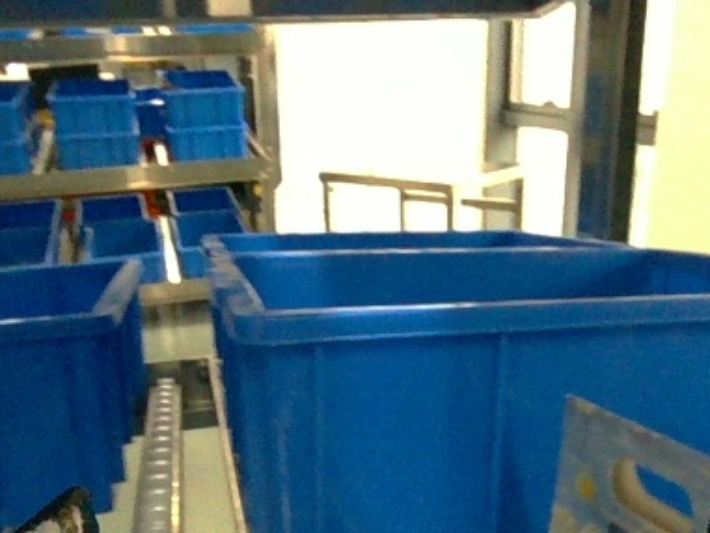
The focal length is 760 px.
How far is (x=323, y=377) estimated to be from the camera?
382mm

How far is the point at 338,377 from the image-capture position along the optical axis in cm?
38.4

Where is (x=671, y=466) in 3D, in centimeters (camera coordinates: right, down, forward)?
(11.3, 7.1, 26.1)

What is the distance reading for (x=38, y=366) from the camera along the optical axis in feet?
1.884

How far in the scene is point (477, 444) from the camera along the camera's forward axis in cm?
40.7

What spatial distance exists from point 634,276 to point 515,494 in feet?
1.521

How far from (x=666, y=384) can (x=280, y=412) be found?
22.7 centimetres

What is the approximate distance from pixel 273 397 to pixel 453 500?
0.121 meters

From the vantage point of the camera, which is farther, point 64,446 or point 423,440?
point 64,446

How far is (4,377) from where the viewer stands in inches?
22.37

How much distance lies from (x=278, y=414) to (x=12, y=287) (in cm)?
68.9

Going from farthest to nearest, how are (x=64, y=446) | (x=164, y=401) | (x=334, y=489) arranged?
(x=164, y=401) > (x=64, y=446) > (x=334, y=489)

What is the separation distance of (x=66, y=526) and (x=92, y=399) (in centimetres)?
54.5

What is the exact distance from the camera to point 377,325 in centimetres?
37.7

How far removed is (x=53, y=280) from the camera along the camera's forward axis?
953 millimetres

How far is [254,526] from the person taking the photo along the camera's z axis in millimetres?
413

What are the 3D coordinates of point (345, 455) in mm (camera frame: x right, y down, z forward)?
(-5, 101, 392)

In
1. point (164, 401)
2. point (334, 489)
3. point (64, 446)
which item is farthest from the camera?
point (164, 401)

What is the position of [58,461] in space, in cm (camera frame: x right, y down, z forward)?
(-24.0, 15.8, 59.0)

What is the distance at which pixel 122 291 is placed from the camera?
2.304ft

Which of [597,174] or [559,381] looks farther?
[597,174]

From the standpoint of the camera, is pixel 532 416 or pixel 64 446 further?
pixel 64 446

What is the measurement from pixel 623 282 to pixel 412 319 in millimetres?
503
